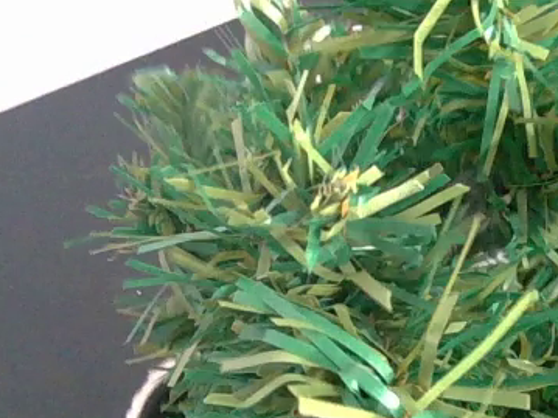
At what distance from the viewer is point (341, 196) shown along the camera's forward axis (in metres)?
0.107

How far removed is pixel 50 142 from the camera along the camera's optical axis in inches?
19.39

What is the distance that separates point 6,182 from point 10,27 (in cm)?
11.7

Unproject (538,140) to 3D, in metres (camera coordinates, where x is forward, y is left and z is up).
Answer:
(0.119, -0.053, 0.014)

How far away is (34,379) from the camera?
35.5 centimetres

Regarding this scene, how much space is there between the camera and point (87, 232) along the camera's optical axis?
17.11 inches

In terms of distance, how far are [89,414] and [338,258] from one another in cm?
28.3

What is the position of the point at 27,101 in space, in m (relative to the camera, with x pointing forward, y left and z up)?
(0.523, 0.200, 0.085)

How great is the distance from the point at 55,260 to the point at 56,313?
0.042m

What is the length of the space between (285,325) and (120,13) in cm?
50.3

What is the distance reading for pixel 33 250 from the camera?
419mm

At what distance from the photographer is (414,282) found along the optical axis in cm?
10.9

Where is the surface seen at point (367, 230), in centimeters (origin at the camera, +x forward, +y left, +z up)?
(10.5, -1.5, -0.4)

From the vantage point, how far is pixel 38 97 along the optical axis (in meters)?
0.529

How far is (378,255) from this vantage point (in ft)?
0.357

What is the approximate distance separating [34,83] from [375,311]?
48.0cm

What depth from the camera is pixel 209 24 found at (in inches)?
25.03
